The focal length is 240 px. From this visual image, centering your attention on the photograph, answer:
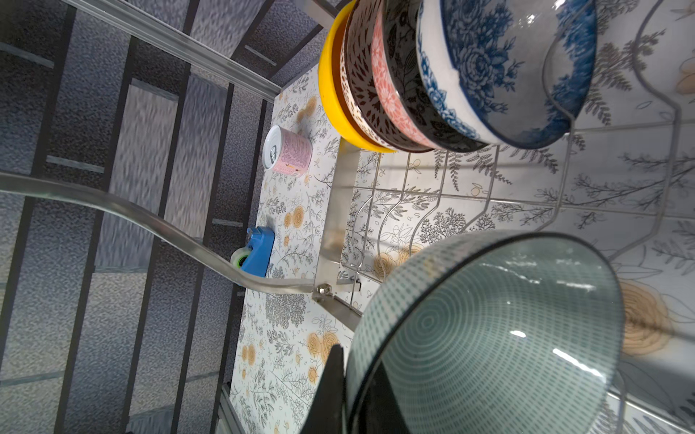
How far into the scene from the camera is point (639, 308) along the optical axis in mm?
139

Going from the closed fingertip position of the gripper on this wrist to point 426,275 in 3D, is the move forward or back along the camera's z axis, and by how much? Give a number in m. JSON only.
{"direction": "back", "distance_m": 0.025}

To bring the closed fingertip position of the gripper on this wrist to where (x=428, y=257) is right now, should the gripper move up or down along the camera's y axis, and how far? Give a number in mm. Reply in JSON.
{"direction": "up", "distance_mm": 39}

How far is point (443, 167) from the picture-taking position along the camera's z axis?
0.804 ft

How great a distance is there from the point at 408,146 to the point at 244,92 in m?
0.612

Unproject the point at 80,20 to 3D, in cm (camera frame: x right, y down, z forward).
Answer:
(-49.2, -33.7, 44.2)

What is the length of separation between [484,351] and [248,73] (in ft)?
2.322

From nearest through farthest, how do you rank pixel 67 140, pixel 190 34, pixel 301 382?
pixel 301 382 → pixel 67 140 → pixel 190 34

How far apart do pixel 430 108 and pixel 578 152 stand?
0.376 feet

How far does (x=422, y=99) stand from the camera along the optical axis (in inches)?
5.70

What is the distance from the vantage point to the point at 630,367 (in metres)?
0.139

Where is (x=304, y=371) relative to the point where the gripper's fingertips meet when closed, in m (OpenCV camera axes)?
(-0.072, 0.168, 0.278)

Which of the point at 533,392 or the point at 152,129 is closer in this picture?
the point at 533,392

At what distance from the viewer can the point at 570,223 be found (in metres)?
0.167

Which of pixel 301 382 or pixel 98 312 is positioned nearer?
pixel 301 382

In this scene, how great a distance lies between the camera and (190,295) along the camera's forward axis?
572 millimetres

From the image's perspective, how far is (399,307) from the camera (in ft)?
0.222

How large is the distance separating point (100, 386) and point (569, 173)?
78.9 cm

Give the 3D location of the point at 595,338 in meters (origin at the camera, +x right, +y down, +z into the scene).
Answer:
(0.098, 0.045, 0.097)

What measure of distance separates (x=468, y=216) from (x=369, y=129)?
0.117 metres

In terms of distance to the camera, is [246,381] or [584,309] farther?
[246,381]

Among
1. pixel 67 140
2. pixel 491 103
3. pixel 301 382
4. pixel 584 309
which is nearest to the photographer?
pixel 584 309

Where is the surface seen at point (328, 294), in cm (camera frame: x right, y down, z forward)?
(-2.4, 7.7, 26.7)

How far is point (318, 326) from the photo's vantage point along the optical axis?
0.363m

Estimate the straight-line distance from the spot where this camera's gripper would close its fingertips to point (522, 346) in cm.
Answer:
7.9

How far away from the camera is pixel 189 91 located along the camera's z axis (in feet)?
1.826

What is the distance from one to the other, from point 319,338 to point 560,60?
0.372 meters
